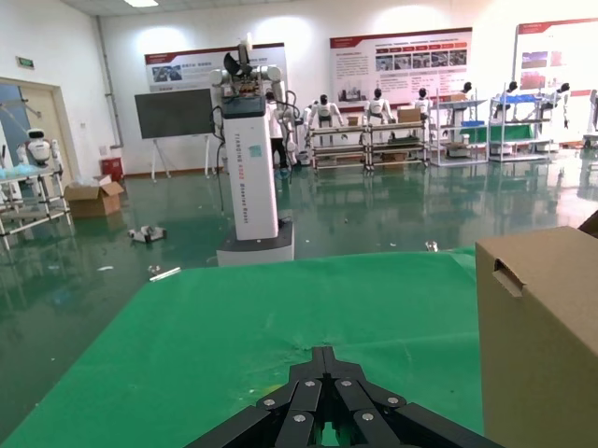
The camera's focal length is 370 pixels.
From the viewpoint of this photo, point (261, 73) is 2.40 m away.
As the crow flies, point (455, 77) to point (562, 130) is 2.03 m.
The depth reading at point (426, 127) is 5.83 m.
